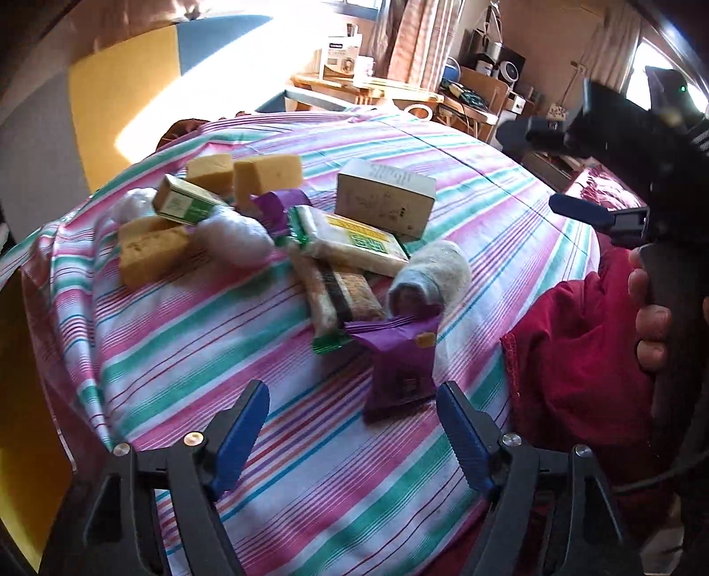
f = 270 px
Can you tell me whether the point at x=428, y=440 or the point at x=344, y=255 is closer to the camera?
the point at x=428, y=440
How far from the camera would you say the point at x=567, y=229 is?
approximately 37.4 cm
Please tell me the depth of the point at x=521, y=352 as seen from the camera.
approximately 18.0 cm
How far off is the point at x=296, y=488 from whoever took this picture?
approximately 12.6 cm
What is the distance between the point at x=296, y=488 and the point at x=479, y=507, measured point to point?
approximately 11.6 cm
